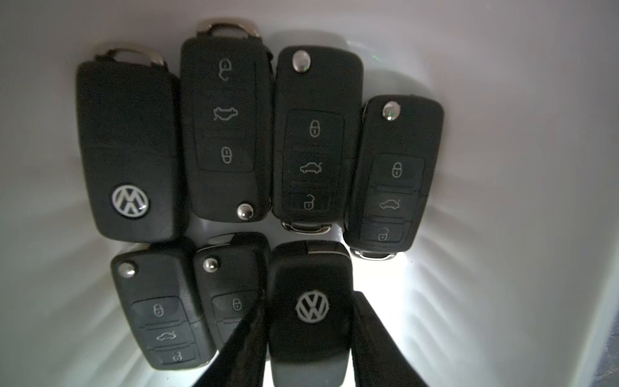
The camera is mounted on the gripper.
(1) the 3d offset from hand to the black car key located at <151, 273> in hand frame
Use meters. Number only. Count left and down and forward as positive.
Solution: [0.063, -0.019, 0.000]
